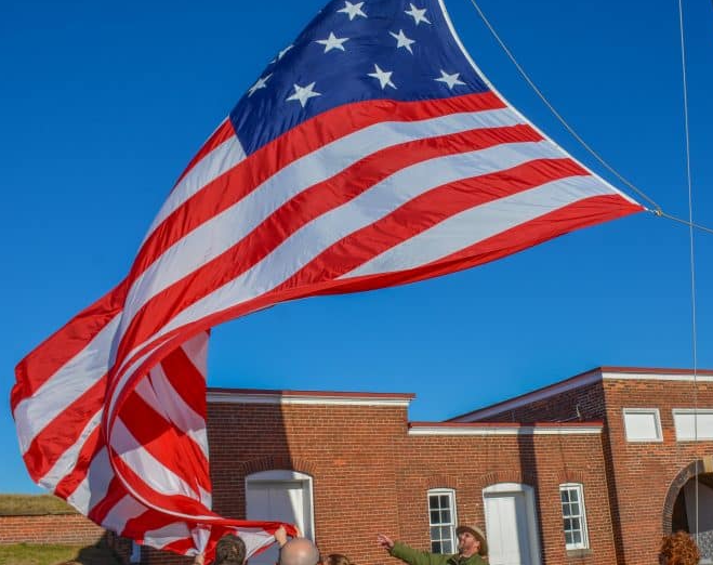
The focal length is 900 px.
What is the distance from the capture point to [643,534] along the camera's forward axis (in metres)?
20.1

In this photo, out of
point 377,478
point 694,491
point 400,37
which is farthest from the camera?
point 694,491

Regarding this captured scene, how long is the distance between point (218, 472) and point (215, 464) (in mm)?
136

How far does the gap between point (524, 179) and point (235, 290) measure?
2.68 metres

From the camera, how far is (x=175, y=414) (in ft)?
28.7

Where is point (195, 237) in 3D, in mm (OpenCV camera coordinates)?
(-1438, -402, 8040)

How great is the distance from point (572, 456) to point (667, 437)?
2663mm

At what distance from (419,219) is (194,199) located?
84.2 inches

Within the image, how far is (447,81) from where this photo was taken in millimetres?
8755

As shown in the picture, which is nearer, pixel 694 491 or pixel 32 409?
pixel 32 409

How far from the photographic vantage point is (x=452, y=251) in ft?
24.3

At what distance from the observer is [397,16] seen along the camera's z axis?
916cm

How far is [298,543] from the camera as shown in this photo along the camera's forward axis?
3.87 m

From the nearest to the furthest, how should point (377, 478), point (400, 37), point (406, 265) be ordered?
point (406, 265) → point (400, 37) → point (377, 478)

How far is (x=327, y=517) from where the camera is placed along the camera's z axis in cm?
1651

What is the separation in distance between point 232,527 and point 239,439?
321 inches

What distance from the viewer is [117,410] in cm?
715

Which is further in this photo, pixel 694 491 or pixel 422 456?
pixel 694 491

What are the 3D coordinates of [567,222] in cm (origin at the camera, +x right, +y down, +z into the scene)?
(172, -49, 727)

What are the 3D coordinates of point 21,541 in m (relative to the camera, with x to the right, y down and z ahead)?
(-6.09, 4.70, 16.50)

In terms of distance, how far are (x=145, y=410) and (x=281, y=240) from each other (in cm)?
215

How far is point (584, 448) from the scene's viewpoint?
799 inches
